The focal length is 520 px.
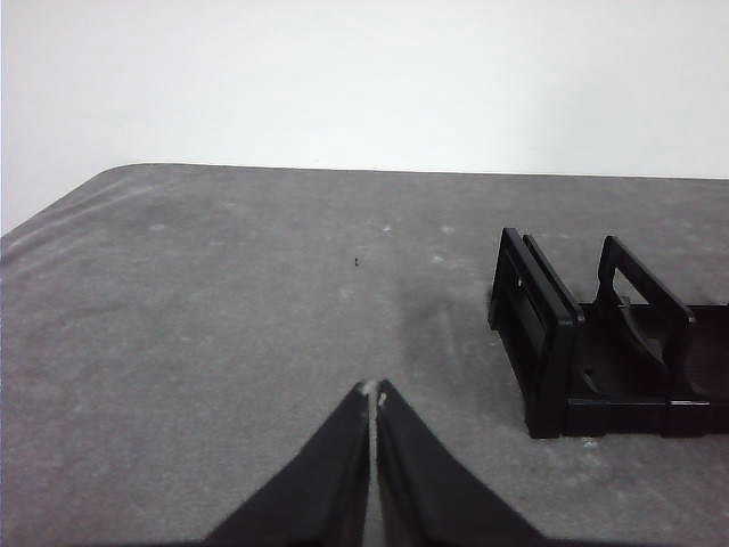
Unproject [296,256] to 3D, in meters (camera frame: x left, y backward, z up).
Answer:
(0.073, -0.491, 0.017)

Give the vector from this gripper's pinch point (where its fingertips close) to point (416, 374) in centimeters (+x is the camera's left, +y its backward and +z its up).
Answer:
(-2.8, -22.1, -3.7)

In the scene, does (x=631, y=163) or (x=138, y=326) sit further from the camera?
(x=631, y=163)

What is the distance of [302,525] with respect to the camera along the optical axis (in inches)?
2.76

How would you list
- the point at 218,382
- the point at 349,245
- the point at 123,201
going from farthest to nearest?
the point at 123,201 > the point at 349,245 > the point at 218,382

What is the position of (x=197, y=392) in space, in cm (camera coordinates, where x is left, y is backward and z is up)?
(10.9, -32.3, -7.4)

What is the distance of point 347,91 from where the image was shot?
69.0cm

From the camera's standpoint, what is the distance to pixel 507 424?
12.09 inches

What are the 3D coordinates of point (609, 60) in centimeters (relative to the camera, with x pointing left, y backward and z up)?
(-30.4, -66.9, 27.5)

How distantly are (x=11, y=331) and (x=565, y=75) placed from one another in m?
0.666

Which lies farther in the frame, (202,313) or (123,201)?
(123,201)

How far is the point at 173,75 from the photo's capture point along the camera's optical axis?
682 millimetres

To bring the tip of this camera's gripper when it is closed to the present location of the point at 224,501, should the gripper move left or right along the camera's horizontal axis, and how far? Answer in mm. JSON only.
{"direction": "left", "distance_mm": 74}

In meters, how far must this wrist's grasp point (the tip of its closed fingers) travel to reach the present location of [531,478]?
0.188

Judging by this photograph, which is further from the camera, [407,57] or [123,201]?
[407,57]

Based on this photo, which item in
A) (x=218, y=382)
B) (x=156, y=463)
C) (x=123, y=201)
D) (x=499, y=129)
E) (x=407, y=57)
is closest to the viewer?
(x=156, y=463)

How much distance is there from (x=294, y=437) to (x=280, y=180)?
0.453 metres

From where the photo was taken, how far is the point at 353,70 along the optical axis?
67.7cm

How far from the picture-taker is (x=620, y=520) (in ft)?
0.828

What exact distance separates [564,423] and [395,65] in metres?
0.525

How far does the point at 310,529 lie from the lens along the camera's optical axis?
6.9 cm

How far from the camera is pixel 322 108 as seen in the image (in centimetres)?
70.1

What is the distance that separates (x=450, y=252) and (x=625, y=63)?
0.389 metres

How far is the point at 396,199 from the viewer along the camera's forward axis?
24.93 inches

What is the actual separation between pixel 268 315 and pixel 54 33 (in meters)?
0.533

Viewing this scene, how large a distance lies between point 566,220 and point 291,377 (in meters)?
0.391

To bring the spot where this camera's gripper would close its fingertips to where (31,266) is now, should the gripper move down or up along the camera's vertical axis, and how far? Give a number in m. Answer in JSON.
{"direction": "up", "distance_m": 0.037}
